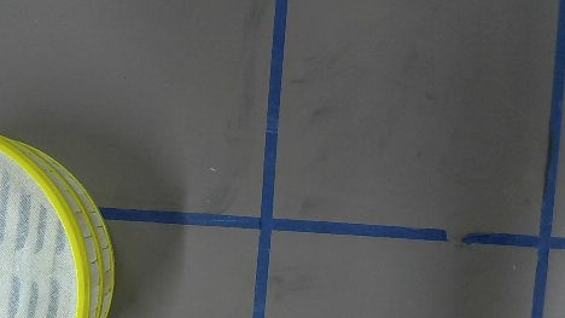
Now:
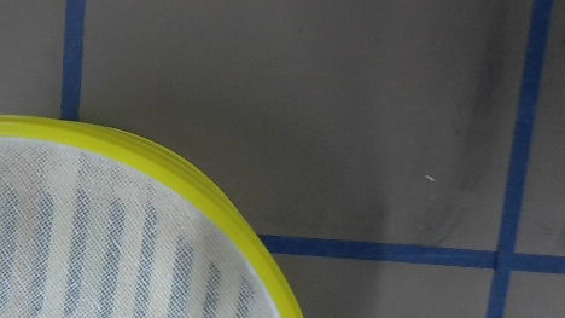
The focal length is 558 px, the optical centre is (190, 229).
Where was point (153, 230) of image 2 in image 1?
[7, 185]
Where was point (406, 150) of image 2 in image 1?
[196, 151]
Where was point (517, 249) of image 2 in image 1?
[274, 215]
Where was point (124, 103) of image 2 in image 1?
[15, 122]
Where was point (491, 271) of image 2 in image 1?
[258, 230]
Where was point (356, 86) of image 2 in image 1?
[161, 111]
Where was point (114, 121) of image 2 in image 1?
[8, 134]
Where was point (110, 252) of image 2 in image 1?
out of view
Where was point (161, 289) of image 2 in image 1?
[11, 219]
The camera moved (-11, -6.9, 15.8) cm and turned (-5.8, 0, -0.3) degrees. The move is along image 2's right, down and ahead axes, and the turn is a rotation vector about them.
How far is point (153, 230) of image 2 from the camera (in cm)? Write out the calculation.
In image 1: (7, 185)
Lens distortion: small
Without the rotation = (7, 185) rotated by (5.8, 0, 0.3) degrees = (5, 127)
Disparity in x = 5 - 153 = -148 px
Pixels from centre = 5 - 190 = -185 px
Depth = (focal length * move right - pixels from centre * move ahead) / disparity = (558 * (-11) - (-185) * 15.8) / (-148) = (-6138 - (-2923)) / (-148) = -3215 / (-148) = 21.7 cm
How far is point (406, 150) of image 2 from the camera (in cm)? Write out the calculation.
In image 1: (196, 151)
Lens distortion: small
Without the rotation = (196, 151) rotated by (5.8, 0, 0.3) degrees = (197, 92)
Disparity in x = 197 - 406 = -209 px
Pixels from centre = 197 - 190 = 7 px
Depth = (focal length * move right - pixels from centre * move ahead) / disparity = (558 * (-11) - 7 * 15.8) / (-209) = (-6138 - 110.6) / (-209) = -6248.6 / (-209) = 29.9 cm
